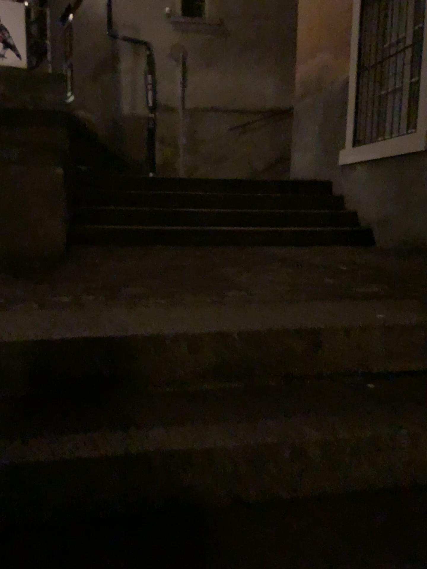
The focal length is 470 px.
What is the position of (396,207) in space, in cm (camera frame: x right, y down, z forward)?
(155, -61, 402)

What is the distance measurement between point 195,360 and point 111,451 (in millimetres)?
386

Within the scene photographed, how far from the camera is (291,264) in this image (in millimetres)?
2729

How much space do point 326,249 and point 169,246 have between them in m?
1.21

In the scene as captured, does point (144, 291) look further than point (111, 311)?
Yes

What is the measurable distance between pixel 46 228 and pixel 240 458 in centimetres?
198

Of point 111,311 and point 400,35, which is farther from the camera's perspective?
point 400,35

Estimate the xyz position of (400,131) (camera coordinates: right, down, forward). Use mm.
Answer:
(1573, -1233, 3973)

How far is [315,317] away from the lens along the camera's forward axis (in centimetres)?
153

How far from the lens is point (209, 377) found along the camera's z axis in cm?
139

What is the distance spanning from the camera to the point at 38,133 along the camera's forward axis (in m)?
2.59

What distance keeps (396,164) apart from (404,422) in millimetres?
3274

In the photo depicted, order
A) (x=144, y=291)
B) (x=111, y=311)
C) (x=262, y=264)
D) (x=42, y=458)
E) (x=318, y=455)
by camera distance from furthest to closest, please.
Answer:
(x=262, y=264)
(x=144, y=291)
(x=111, y=311)
(x=318, y=455)
(x=42, y=458)

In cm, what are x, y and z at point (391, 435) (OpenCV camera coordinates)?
(44, 39, 118)

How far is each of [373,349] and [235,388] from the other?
45cm

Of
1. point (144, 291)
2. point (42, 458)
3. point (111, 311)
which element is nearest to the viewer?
point (42, 458)

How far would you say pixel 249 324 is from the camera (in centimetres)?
145

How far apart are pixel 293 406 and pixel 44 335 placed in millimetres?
698

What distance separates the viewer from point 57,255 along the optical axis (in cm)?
275

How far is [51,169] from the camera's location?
2.63m

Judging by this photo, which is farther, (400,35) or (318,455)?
(400,35)

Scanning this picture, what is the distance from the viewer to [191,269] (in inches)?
98.0

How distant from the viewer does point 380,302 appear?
1.73 metres
